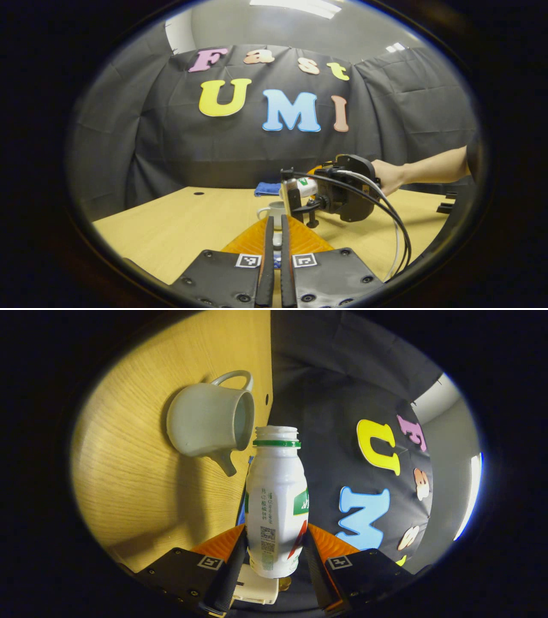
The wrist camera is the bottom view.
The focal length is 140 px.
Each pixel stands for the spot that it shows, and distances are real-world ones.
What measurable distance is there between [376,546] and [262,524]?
682 mm

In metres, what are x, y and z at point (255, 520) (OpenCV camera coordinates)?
(-0.015, 0.046, 0.098)

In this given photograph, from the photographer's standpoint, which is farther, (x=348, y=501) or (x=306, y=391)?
(x=306, y=391)

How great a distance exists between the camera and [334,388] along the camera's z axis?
24.83 inches

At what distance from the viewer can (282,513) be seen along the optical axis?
0.091m

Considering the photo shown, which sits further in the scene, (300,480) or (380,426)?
(380,426)

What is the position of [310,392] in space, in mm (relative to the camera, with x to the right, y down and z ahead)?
(192, -466, 633)

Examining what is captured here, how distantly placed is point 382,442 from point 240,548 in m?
0.828

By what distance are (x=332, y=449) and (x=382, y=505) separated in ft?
1.261

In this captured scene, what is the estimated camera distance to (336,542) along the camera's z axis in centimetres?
9.0

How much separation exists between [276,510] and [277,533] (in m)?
0.024

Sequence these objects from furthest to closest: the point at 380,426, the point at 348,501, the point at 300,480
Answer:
1. the point at 380,426
2. the point at 348,501
3. the point at 300,480

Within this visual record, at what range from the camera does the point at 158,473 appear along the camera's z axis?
0.344 feet

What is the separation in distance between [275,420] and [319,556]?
656mm

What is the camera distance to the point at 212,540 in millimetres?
92

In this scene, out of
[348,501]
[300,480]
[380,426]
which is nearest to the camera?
[300,480]

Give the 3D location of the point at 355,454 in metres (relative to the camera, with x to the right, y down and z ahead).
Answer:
(0.367, -0.070, 0.551)

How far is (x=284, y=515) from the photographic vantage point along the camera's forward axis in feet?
0.301

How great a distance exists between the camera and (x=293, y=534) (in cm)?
9.9

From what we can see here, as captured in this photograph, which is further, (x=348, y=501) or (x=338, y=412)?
(x=338, y=412)

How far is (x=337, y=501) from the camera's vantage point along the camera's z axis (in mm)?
485

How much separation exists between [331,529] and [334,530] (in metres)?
0.013

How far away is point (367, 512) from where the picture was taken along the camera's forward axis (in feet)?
1.497
